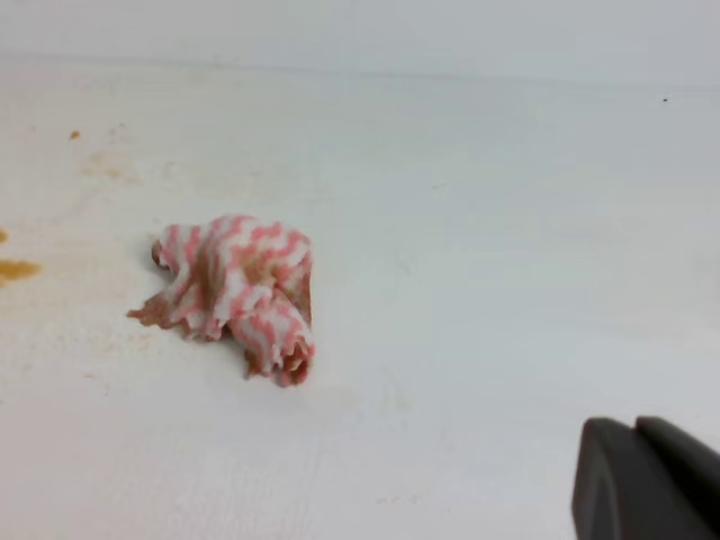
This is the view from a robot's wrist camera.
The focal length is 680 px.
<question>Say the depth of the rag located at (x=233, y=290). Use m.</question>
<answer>0.35 m</answer>
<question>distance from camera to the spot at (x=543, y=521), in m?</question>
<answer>0.29 m</answer>
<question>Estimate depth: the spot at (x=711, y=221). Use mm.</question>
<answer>466 mm</answer>
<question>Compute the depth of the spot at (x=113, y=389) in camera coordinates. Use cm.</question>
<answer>34 cm</answer>
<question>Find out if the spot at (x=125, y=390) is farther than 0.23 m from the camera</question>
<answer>Yep</answer>
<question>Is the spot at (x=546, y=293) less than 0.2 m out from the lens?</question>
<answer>Nope</answer>
